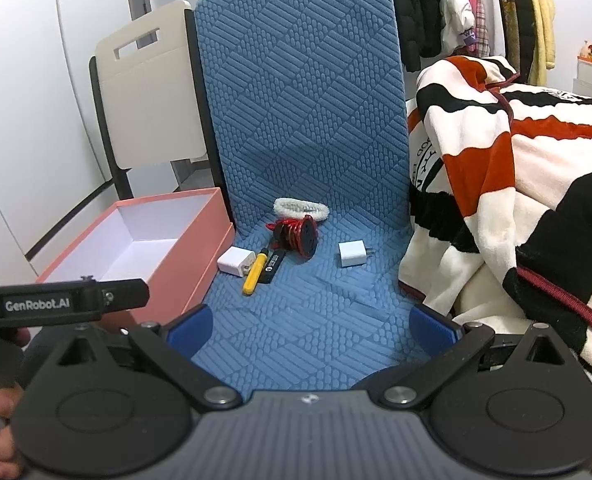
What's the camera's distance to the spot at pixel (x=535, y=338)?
65 millimetres
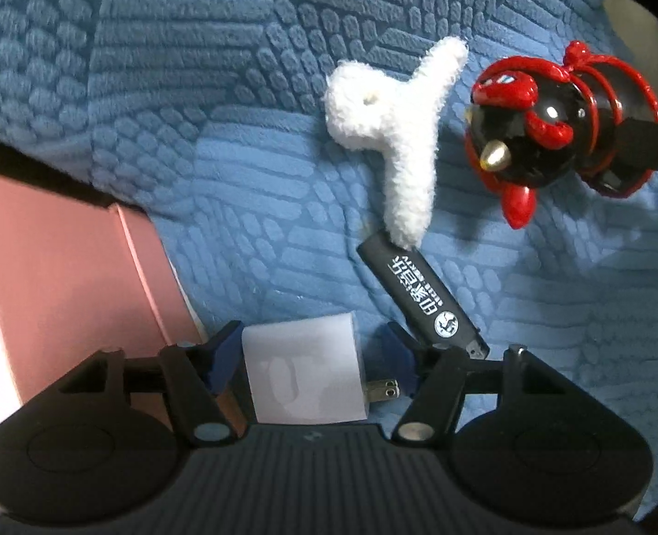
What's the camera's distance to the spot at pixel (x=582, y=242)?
156 millimetres
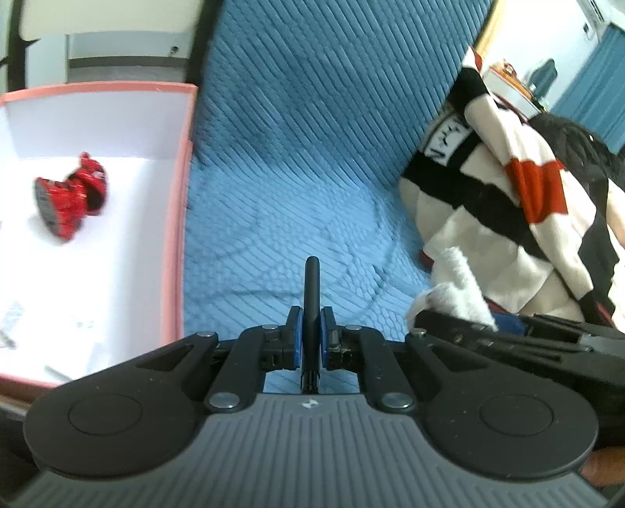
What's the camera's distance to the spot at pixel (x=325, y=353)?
99 millimetres
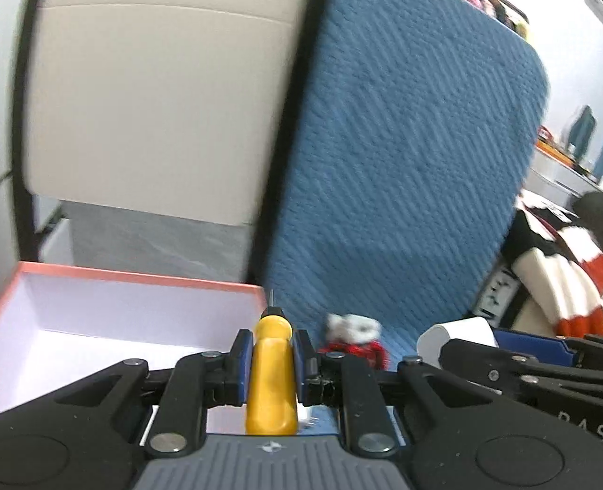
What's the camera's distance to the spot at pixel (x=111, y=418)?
60 millimetres
